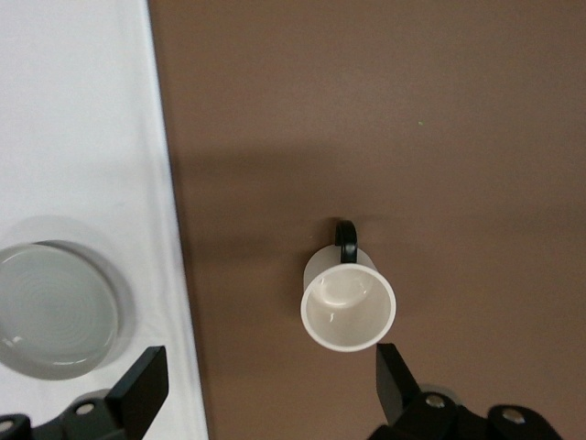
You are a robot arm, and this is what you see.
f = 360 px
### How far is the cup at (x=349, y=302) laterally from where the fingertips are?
8.1 centimeters to the right

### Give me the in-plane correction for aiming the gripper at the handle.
6.5 centimeters to the right and 1.9 centimeters up

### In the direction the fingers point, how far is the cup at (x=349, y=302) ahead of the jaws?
Roughly 27.0 centimeters

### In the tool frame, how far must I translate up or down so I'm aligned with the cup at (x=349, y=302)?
7.3 centimeters down

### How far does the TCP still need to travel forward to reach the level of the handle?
Roughly 20.3 centimeters

